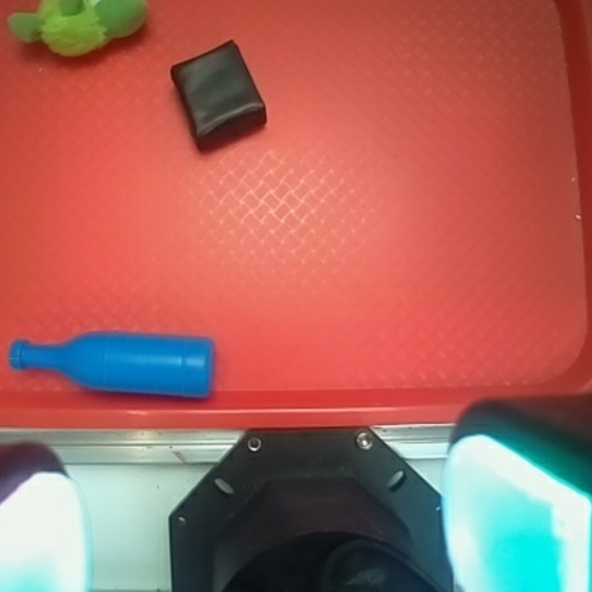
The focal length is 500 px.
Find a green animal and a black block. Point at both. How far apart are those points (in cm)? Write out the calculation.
Green animal: pixel (84, 15), depth ≈ 28.9 cm
Black block: pixel (218, 91), depth ≈ 29.0 cm
Difference in the image plane ≈ 9.4 cm
Depth difference = 29.0 - 28.9 = 0.1 cm
Total distance = √(difference in the image plane² + depth difference²) = √(9.4² + 0.1²) = 9.4 cm
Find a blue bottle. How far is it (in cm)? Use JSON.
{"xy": [121, 364], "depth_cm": 27.4}
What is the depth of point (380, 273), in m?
0.307
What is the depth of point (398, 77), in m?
0.314
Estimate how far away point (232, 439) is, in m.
0.297
